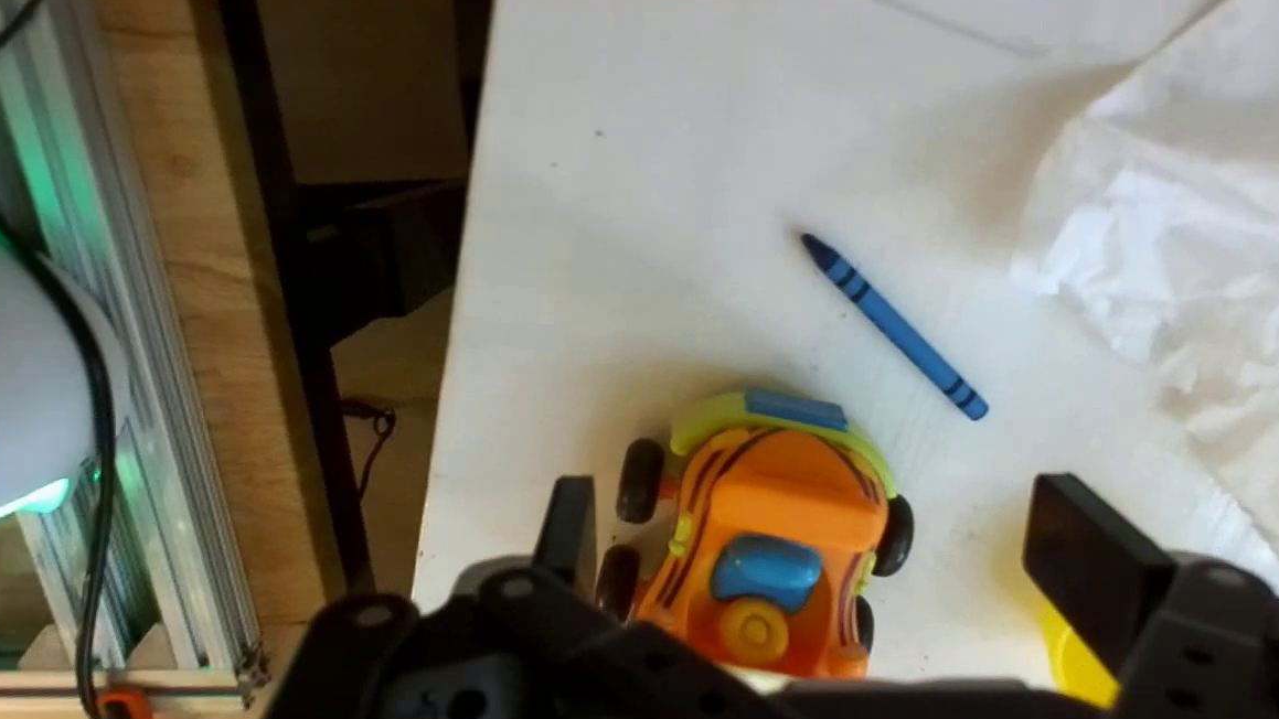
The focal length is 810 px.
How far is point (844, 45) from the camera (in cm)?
23.4
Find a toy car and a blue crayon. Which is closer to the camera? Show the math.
Toy car: pixel (799, 491), depth ~ 23.4 cm
Blue crayon: pixel (892, 324), depth ~ 25.9 cm
Compare the depths: 23.4 < 25.9
Closer: toy car
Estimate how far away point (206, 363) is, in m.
0.48
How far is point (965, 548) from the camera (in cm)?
29.3
